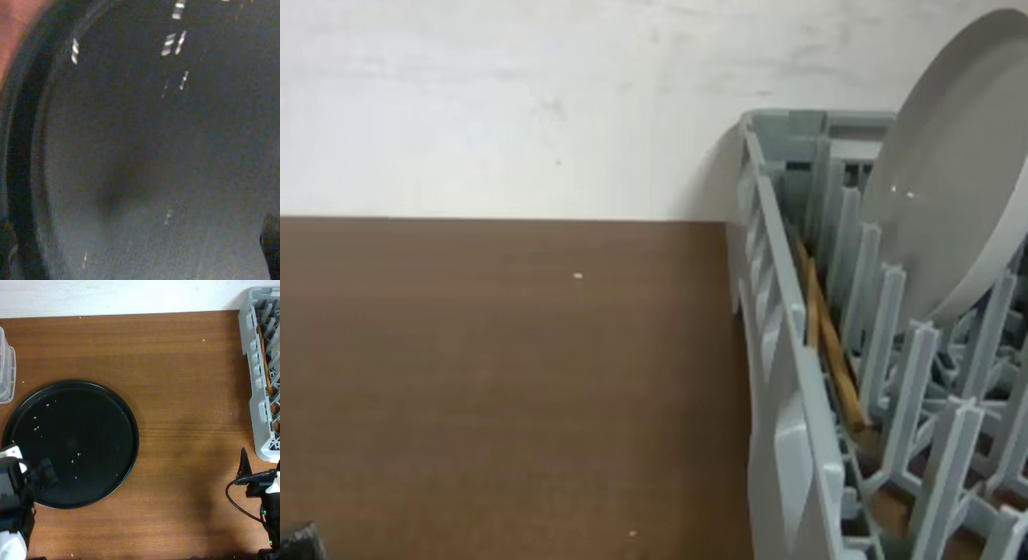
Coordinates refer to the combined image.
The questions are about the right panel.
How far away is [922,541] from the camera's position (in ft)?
0.877

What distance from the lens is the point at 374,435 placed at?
1.221 feet

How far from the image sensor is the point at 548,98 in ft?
1.889

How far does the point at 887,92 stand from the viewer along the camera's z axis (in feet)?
1.859

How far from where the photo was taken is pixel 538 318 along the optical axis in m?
0.481

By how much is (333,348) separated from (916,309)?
349 millimetres

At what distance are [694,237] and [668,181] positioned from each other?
0.054 meters

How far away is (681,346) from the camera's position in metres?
0.452

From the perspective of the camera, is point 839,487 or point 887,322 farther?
point 887,322

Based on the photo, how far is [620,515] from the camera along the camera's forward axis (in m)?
0.324

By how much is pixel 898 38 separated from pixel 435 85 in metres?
0.367

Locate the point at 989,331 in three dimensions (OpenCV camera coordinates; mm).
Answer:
(182, 28, 377)

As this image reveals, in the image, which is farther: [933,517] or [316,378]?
[316,378]

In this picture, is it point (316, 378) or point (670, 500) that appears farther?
point (316, 378)

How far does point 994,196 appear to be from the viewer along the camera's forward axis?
332 millimetres

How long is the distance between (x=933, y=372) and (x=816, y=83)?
0.269 m

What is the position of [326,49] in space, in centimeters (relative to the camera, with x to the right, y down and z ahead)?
(-25.7, -18.2, 56.1)
